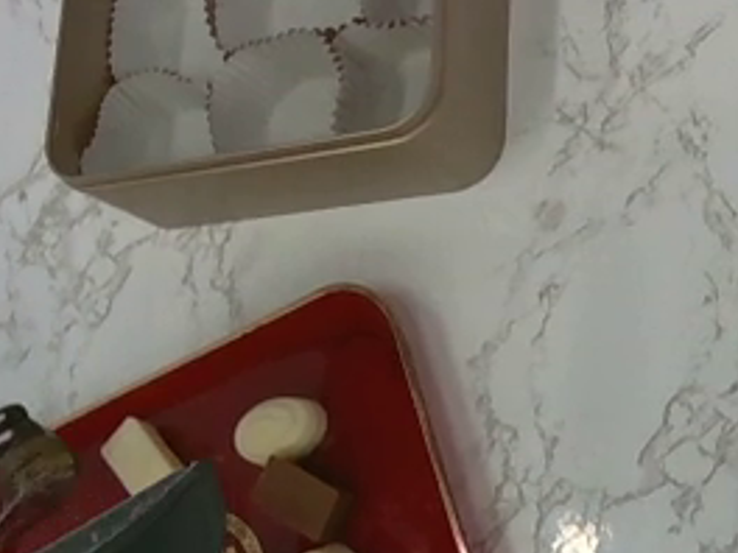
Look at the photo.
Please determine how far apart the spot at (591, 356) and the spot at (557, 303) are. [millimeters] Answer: 25 mm
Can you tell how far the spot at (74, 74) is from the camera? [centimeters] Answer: 49.6 cm
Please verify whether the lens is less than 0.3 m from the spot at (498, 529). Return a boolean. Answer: False
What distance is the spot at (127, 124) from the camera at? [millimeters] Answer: 504 mm
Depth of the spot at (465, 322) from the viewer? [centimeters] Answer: 42.1 cm
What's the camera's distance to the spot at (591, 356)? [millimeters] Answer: 391 mm
